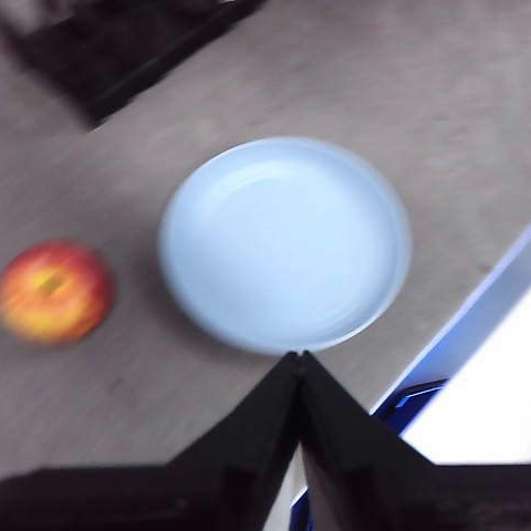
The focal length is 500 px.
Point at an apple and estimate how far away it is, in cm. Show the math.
Location: (54, 290)
Opposite edges: (54, 241), (54, 343)
Apparent size = 343 − 241 = 102 px
Real size ≈ 7.6 cm
Depth = focal length × real size / apparent size = 500 × 7.6 / 102 = 37.3 cm
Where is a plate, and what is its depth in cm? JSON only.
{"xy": [285, 232], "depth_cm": 43.4}
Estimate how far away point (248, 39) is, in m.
0.530
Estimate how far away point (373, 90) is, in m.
0.505
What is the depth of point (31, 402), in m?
0.381
